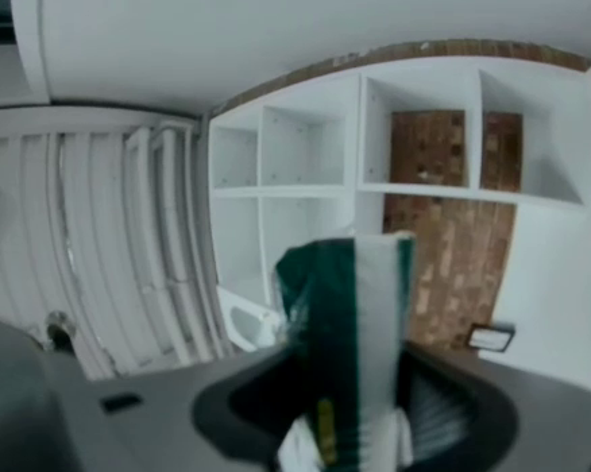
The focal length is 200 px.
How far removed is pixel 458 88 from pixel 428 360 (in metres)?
0.59

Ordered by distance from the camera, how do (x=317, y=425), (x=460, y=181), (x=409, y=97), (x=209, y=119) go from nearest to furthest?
(x=317, y=425) → (x=409, y=97) → (x=460, y=181) → (x=209, y=119)

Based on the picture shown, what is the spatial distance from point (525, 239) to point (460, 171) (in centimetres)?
30.1

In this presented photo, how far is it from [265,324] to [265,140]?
2.119 ft

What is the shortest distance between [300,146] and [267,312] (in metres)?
0.63

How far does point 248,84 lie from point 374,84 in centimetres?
91.8

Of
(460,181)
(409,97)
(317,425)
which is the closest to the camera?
(317,425)

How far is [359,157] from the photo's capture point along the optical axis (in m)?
0.43

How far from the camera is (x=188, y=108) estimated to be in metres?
1.36

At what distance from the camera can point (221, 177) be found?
0.87 m

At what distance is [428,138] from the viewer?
55.9 centimetres

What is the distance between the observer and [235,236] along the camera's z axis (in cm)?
97.3

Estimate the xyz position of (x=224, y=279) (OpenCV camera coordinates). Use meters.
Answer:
(-0.337, 0.201, 0.959)

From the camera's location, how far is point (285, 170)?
72.2 cm

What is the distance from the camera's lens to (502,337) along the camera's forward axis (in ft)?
1.26

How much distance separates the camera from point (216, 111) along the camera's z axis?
53.43 inches

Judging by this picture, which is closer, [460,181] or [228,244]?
[460,181]

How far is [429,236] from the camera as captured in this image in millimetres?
606

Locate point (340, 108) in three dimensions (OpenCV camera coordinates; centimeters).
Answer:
(12.7, -41.4, 58.9)

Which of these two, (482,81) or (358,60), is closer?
(482,81)

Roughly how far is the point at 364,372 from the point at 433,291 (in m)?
0.74

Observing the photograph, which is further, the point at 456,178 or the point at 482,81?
the point at 456,178

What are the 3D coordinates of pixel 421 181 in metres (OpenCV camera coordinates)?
(0.425, -0.198, 0.599)
